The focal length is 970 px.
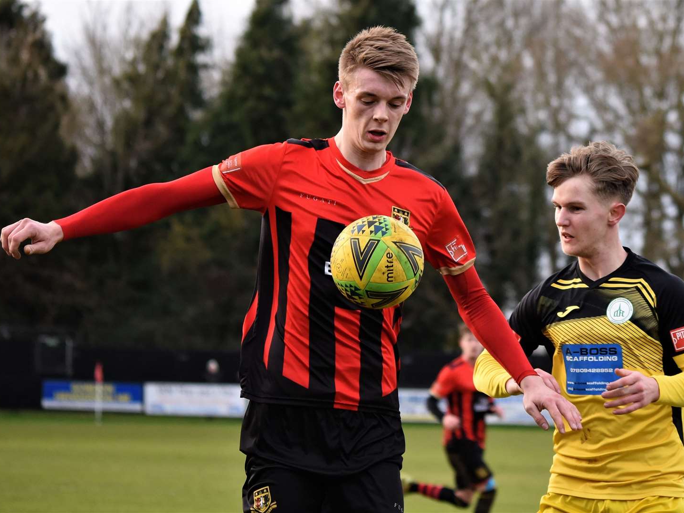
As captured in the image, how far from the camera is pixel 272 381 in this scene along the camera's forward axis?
3.69 meters

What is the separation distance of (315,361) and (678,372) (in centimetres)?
162

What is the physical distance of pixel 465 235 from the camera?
4.12 metres

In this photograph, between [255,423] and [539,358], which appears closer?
[255,423]

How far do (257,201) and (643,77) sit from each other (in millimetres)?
25086

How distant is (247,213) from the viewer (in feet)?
105

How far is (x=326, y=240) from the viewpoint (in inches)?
148

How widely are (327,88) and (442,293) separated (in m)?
7.90

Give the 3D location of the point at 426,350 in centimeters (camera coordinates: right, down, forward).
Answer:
(274, 307, 3142)

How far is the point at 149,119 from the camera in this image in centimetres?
3476

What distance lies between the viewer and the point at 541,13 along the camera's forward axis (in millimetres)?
32409

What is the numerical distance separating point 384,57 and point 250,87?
31.2m

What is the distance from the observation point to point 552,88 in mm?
30784

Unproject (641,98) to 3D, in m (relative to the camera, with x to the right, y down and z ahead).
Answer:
(8.51, -4.49, 27.35)

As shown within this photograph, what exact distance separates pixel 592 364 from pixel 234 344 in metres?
28.1

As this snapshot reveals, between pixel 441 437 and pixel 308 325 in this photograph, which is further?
pixel 441 437

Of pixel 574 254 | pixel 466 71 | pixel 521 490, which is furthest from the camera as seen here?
pixel 466 71

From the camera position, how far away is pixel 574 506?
4.17 meters

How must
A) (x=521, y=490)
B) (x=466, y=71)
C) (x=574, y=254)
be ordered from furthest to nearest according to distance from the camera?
(x=466, y=71) → (x=521, y=490) → (x=574, y=254)

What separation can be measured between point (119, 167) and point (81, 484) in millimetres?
23374

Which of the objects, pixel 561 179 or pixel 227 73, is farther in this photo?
pixel 227 73

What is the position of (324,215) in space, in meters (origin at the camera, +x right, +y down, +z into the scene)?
(-0.07, -0.16, 3.80)

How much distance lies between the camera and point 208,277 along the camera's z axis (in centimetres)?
3210
